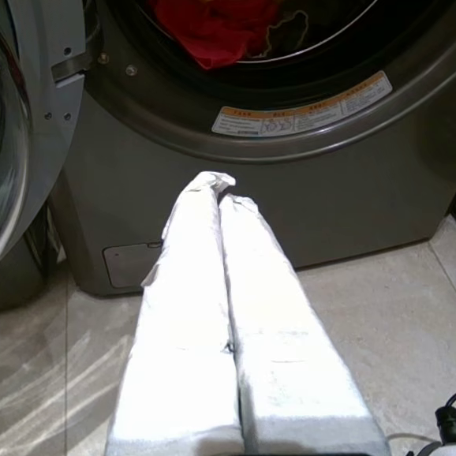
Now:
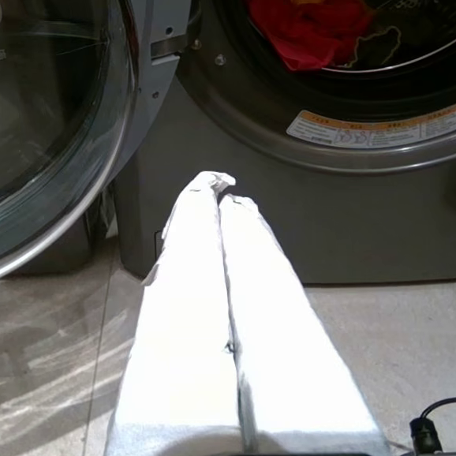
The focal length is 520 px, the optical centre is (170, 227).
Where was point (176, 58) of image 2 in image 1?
[81, 77]
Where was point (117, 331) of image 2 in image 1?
[83, 355]
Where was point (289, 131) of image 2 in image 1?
[215, 129]
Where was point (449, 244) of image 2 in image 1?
[390, 212]
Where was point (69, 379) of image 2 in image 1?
[40, 413]
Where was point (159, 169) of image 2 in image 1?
[92, 187]
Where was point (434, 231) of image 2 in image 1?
[374, 202]
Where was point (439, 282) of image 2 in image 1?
[389, 249]
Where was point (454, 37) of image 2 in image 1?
[358, 13]
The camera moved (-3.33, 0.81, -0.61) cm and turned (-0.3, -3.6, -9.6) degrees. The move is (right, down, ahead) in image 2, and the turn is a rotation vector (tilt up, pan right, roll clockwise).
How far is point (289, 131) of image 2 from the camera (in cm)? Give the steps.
In image 1: (215, 129)
Lens distortion: small
With the camera's turn undone = (215, 129) rotated by (0.3, 3.6, 9.6) degrees = (264, 137)
Shift in x = 264 - 289 = -25 px
Pixels from centre = 264 - 170 = 94 px
Depth = (focal length * move right - pixels from centre * move ahead) / shift = (520 * (-3.33) - 94 * (-0.61)) / (-25) = (-1731.6 - (-57.34)) / (-25) = -1674.26 / (-25) = 67.0 cm
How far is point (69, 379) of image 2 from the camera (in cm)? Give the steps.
In image 1: (40, 413)
Lens distortion: small
With the camera's turn undone = (40, 413) rotated by (0.3, 3.6, 9.6) degrees = (46, 386)
Shift in x = 46 - 69 = -23 px
Pixels from centre = 46 - 170 = -124 px
Depth = (focal length * move right - pixels from centre * move ahead) / shift = (520 * (-3.33) - (-124) * (-0.61)) / (-23) = (-1731.6 - 75.64) / (-23) = -1807.24 / (-23) = 78.6 cm
